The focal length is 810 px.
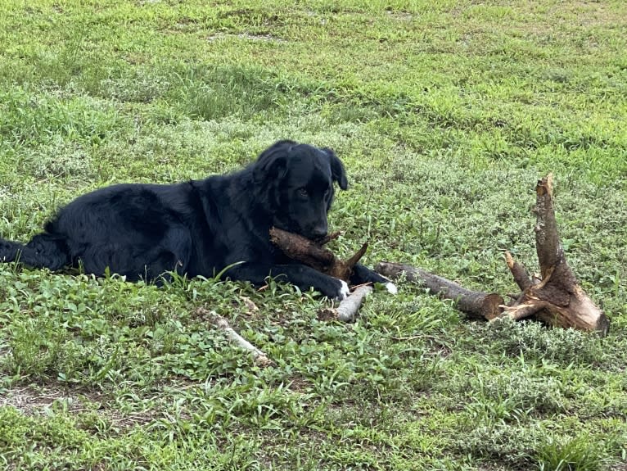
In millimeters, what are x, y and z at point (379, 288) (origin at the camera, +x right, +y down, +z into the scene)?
(507, 410, 6242)

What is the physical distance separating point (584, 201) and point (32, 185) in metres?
5.67

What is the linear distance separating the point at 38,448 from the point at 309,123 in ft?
24.4

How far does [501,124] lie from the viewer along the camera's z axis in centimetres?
1102

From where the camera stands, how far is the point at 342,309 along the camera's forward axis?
564 centimetres

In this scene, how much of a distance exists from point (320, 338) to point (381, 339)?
391 mm

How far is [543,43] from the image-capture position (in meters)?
14.9

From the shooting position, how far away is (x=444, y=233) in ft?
25.1

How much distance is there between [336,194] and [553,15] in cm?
1047

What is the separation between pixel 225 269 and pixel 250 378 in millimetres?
1670

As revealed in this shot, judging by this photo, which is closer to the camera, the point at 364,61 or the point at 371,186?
the point at 371,186

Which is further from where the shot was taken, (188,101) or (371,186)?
(188,101)

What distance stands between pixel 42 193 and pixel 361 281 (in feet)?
10.6

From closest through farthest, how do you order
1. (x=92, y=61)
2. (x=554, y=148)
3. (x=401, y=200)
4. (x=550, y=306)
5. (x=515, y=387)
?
(x=515, y=387)
(x=550, y=306)
(x=401, y=200)
(x=554, y=148)
(x=92, y=61)

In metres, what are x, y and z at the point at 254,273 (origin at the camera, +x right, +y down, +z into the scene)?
(-0.45, 0.29, 6.26)

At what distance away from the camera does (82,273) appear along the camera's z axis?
19.7 ft

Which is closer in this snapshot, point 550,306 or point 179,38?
point 550,306

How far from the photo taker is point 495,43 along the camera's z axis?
14773 mm

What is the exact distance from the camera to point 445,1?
56.6 ft

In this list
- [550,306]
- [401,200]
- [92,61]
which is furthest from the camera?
[92,61]

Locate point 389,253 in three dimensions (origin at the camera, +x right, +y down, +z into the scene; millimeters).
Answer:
(674, 160, 7223)

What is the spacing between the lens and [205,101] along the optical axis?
11086 mm

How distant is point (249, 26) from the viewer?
49.5 ft
